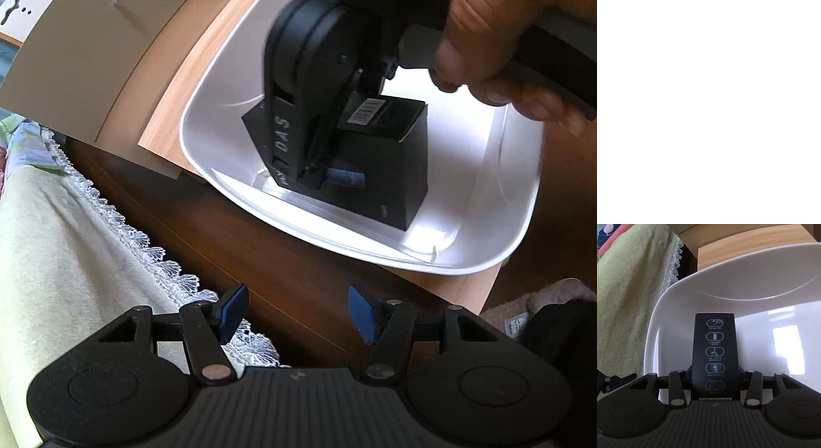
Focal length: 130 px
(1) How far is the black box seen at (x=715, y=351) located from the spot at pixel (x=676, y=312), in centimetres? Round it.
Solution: approximately 10 cm
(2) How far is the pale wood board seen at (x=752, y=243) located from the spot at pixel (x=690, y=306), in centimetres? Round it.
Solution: approximately 25 cm
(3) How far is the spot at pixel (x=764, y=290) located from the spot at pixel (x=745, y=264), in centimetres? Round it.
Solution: approximately 6 cm
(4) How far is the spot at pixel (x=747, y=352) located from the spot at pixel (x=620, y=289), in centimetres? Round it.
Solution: approximately 33 cm
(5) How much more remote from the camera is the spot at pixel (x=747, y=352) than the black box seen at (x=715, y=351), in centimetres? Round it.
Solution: approximately 9 cm
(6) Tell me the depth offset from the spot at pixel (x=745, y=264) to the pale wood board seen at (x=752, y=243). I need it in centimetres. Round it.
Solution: approximately 13 cm
